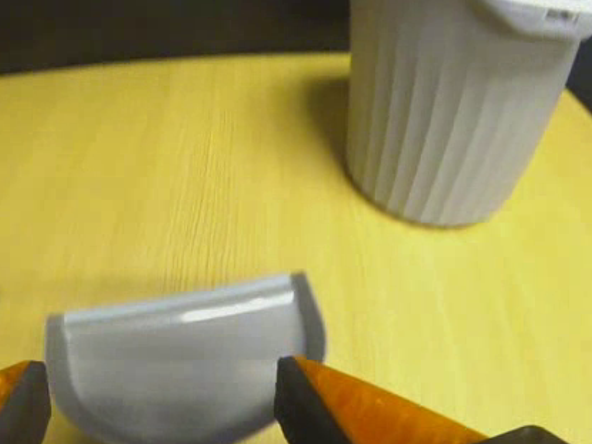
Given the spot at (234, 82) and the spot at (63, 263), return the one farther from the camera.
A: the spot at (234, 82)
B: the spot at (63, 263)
A
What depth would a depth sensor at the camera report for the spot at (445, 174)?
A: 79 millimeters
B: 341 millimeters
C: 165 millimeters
B
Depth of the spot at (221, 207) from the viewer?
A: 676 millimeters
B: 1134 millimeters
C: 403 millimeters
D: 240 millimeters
C
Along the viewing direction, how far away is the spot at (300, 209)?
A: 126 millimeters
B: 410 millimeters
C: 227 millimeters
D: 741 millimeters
B
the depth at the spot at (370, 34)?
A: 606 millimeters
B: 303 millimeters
B
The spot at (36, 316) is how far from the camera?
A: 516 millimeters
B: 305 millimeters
B
